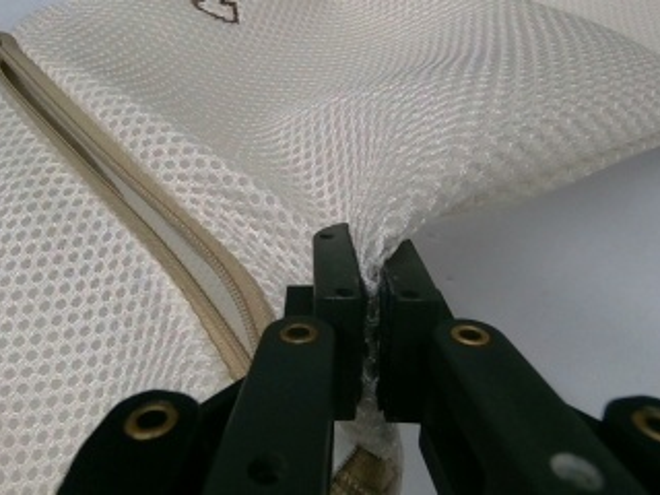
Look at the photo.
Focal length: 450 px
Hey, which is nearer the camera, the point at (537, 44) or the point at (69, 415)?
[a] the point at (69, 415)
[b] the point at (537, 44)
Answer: [a]
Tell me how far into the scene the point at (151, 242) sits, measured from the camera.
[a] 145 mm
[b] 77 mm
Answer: [a]
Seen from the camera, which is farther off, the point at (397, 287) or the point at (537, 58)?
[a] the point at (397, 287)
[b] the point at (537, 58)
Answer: [b]
